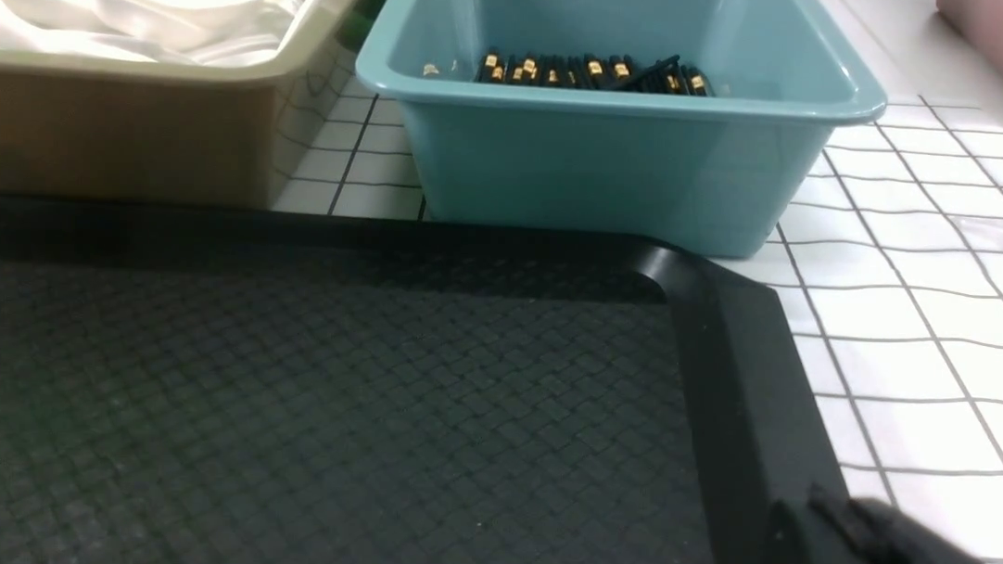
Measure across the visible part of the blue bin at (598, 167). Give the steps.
True size ≈ 19.3 cm
Opposite edges: (406, 125), (840, 125)
Size in pixels = 840 − 406 = 434 px
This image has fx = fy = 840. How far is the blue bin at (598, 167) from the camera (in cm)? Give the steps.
Depth = focal length × true size ÷ size in pixels = 840 × 19.3 ÷ 434 = 37.4 cm
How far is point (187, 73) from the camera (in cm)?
36.3
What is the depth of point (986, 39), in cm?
73.1
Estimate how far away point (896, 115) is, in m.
0.621
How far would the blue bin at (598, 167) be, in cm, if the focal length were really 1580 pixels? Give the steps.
Depth = focal length × true size ÷ size in pixels = 1580 × 19.3 ÷ 434 = 70.3 cm
